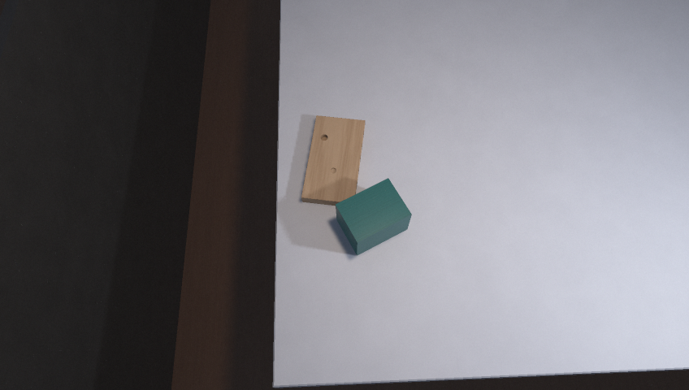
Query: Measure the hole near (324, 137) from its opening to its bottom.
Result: 0.9 cm
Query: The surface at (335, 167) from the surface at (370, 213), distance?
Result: 12.1 cm
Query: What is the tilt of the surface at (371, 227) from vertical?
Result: 90°
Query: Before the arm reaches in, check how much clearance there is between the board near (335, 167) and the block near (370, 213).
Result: 0.5 cm
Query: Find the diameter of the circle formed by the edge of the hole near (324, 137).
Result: 1.2 cm
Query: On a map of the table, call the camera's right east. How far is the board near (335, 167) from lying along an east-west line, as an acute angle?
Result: 83°
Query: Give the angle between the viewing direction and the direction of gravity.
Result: 24°
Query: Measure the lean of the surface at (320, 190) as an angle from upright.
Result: 90°
